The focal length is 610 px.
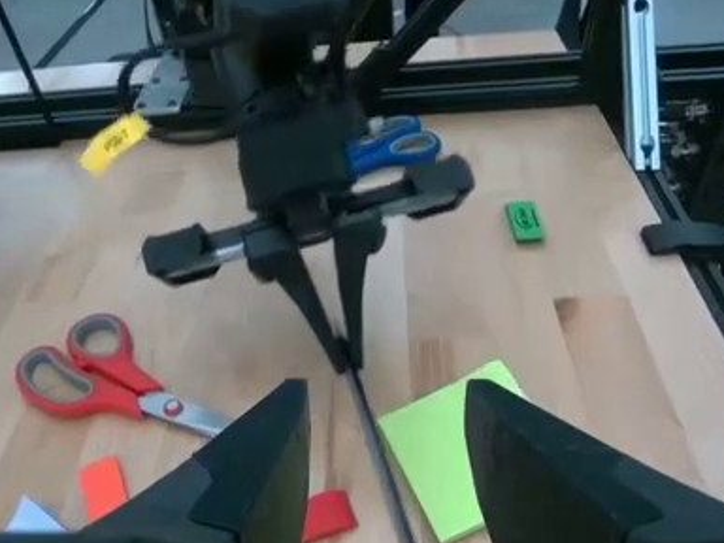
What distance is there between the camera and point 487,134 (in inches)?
21.94

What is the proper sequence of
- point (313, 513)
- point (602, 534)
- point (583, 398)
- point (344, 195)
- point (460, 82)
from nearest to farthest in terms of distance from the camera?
1. point (602, 534)
2. point (313, 513)
3. point (344, 195)
4. point (583, 398)
5. point (460, 82)

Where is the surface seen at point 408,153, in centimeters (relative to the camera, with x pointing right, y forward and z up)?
(3.8, 52.5, 9.9)

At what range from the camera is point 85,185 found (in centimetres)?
54.3

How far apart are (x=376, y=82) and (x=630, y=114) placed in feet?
0.728

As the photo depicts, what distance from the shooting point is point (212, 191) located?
52.0cm

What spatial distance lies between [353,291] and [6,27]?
0.422 meters

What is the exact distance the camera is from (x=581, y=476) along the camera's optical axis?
70 mm

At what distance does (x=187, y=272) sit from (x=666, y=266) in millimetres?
309

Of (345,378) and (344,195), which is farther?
(345,378)

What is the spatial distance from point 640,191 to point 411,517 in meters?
0.319

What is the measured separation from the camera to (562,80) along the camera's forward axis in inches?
23.14

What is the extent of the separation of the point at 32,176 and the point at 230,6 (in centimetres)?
39.4

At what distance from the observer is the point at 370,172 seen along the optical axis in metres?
0.524

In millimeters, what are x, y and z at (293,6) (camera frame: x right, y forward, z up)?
(-29, 259, 110)

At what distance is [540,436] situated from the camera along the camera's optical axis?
0.081 metres

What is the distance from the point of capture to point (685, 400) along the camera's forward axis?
33.4 centimetres

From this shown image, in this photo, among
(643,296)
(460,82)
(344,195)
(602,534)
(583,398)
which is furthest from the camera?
(460,82)

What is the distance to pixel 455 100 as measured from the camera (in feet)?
1.920

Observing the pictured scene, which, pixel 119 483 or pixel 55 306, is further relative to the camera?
pixel 55 306

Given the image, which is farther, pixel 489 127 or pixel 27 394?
pixel 489 127

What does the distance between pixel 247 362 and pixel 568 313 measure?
7.97 inches

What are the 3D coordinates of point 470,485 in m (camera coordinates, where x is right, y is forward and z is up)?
(0.052, 0.292, -0.103)
